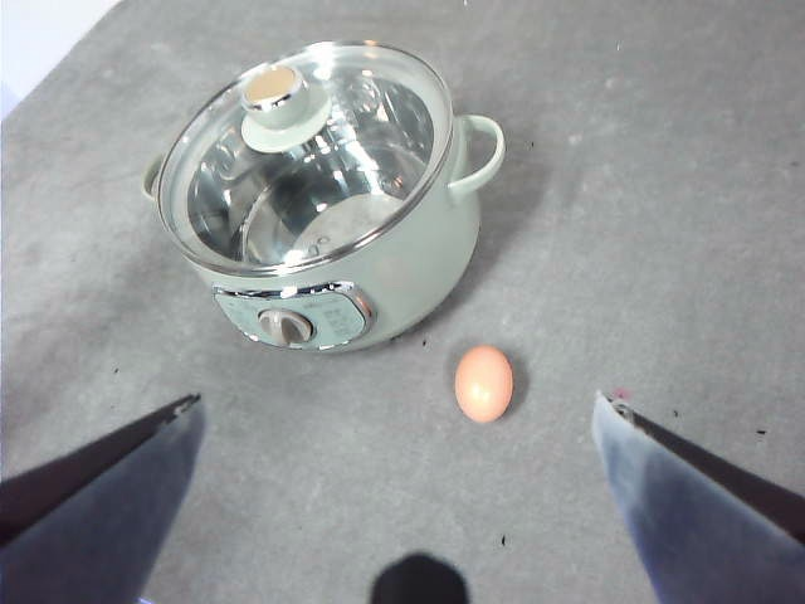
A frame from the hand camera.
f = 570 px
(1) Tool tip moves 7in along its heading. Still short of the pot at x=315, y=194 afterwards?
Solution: yes
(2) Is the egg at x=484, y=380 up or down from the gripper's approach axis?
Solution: Go down.
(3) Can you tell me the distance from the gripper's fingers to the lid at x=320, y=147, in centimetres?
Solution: roughly 42.7cm
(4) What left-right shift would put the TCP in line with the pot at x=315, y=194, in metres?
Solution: Roughly 0.093m left for the pot at x=315, y=194.
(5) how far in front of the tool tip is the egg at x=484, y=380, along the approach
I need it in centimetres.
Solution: The egg at x=484, y=380 is 24.3cm ahead.
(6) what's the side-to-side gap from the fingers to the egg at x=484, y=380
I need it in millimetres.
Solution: From here, 53mm right.
